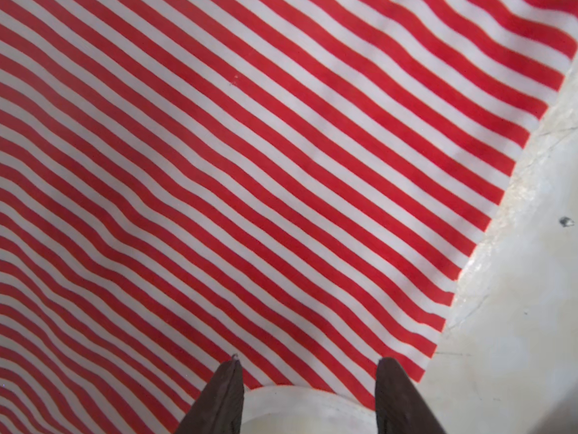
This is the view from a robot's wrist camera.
> Which direction, left or right, aligns the end effector with the striped cloth at (175, 128)?
Left.
> What's the approach distance from the fingertips to the striped cloth at (175, 128)?
7.0 cm.
> The striped cloth at (175, 128) relative to the end effector axis, up/down, as seen from the wrist camera?
Up 5.0 cm.
